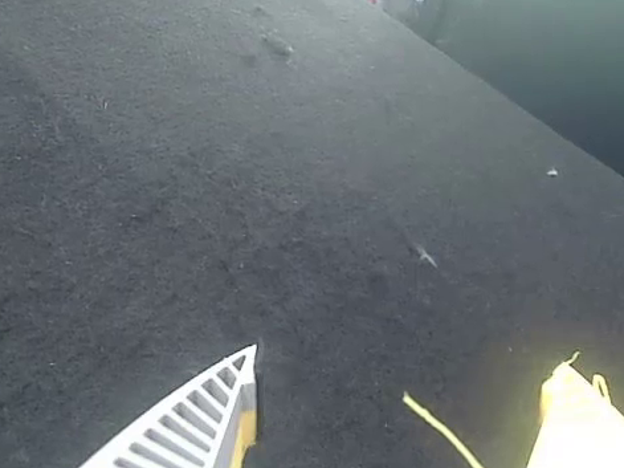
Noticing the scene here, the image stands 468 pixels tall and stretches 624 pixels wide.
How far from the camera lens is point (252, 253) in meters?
0.270

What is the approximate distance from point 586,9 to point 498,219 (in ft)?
1.310

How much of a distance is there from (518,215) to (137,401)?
0.764ft

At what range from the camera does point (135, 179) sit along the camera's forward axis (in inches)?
11.04

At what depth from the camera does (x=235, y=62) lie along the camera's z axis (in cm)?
36.6

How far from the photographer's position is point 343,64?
399mm

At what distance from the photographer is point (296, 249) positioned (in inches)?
10.95

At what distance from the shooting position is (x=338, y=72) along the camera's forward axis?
1.284 feet

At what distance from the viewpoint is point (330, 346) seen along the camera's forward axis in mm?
248

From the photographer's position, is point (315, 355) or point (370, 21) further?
point (370, 21)

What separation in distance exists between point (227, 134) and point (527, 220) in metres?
0.175

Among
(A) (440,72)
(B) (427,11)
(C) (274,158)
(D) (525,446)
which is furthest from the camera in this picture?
(B) (427,11)

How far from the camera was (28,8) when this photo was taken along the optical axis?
0.345 metres

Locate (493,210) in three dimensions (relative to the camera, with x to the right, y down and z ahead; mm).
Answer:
(103, -14, 340)

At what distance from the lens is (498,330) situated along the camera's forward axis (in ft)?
0.918

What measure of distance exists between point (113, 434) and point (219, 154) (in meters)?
0.152

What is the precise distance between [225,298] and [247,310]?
0.40 inches

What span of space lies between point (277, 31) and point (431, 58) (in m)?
0.114

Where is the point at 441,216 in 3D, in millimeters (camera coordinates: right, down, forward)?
(70, -9, 324)

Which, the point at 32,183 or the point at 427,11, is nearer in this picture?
the point at 32,183

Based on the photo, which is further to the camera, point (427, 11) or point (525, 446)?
point (427, 11)

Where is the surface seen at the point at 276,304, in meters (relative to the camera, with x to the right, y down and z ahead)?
(-0.015, 0.030, 0.255)

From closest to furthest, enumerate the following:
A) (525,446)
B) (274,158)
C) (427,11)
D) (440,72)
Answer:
(525,446)
(274,158)
(440,72)
(427,11)
